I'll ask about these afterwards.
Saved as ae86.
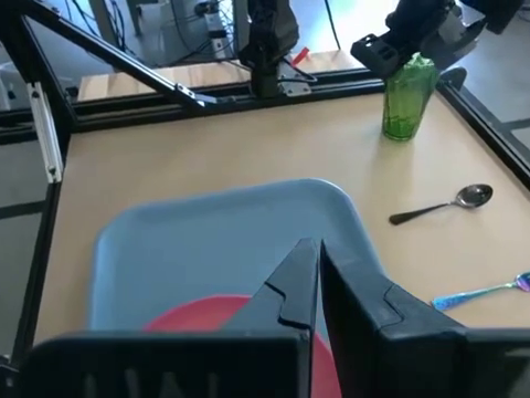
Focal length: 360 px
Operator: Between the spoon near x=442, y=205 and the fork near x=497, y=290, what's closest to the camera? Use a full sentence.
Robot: The spoon near x=442, y=205 and the fork near x=497, y=290 differ in depth, and the closer of them is the fork.
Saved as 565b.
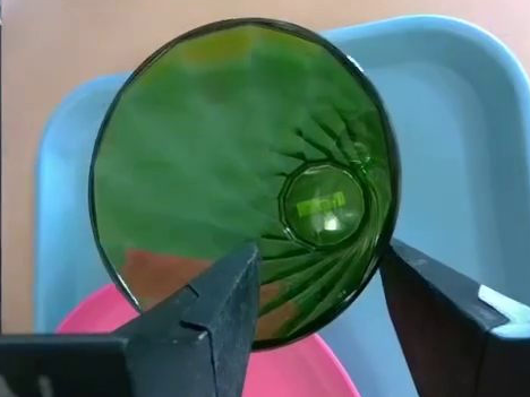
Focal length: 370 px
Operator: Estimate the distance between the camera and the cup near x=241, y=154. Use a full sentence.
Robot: The cup near x=241, y=154 sits 12.1 cm from the camera.
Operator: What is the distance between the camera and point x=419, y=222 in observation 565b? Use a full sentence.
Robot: Seen from the camera, point x=419, y=222 in observation 565b lies at a depth of 22.6 cm.
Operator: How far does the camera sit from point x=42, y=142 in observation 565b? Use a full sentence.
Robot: The camera is separated from point x=42, y=142 in observation 565b by 30.5 cm.
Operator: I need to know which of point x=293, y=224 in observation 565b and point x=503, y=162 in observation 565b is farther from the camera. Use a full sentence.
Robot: Looking at point x=293, y=224 in observation 565b and point x=503, y=162 in observation 565b, the one further back is point x=503, y=162 in observation 565b.
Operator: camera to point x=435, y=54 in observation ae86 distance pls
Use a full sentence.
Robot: Point x=435, y=54 in observation ae86 has a depth from the camera of 45.3 cm.
